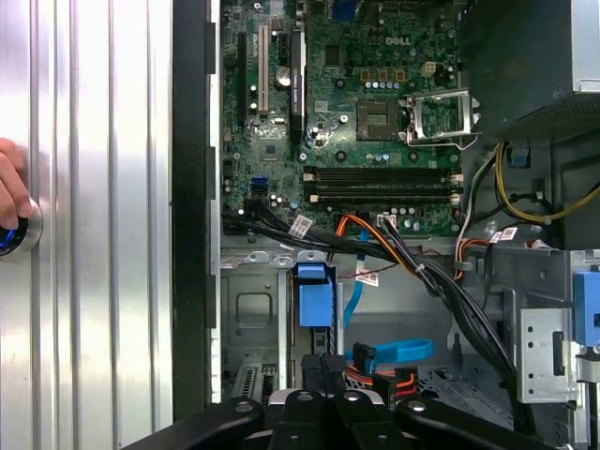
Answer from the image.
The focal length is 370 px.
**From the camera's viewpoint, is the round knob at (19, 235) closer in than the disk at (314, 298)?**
No

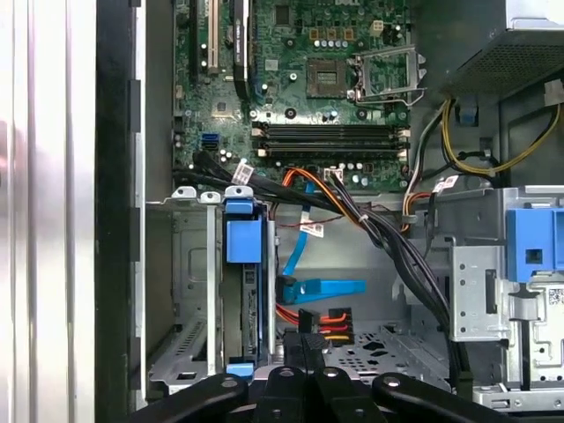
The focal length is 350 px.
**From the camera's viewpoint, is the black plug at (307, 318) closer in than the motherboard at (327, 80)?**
Yes

